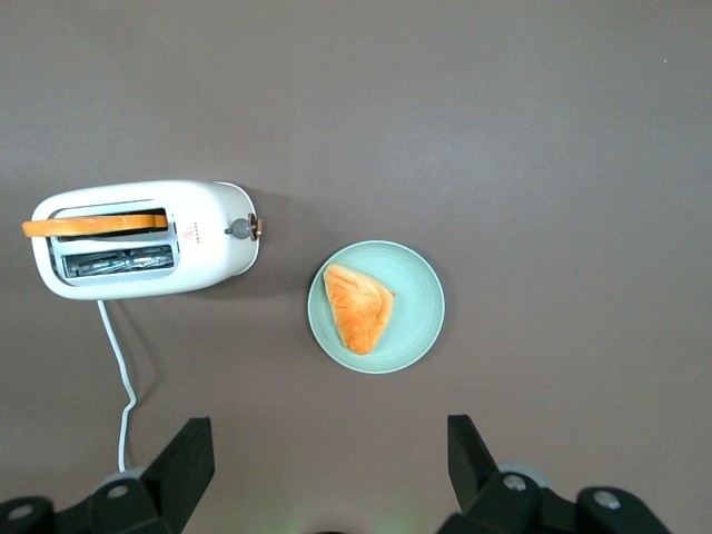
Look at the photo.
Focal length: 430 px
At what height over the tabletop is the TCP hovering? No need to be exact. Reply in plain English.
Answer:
I'd estimate 49 cm.
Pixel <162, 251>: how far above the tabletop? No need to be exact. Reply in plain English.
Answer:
It's 15 cm up.
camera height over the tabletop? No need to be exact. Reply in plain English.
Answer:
The camera is at 64 cm.
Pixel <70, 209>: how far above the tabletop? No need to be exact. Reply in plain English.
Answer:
Its height is 16 cm.
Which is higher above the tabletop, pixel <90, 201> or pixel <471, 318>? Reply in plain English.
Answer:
Pixel <90, 201> is higher.
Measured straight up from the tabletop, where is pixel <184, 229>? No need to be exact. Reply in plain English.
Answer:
It's 16 cm up.
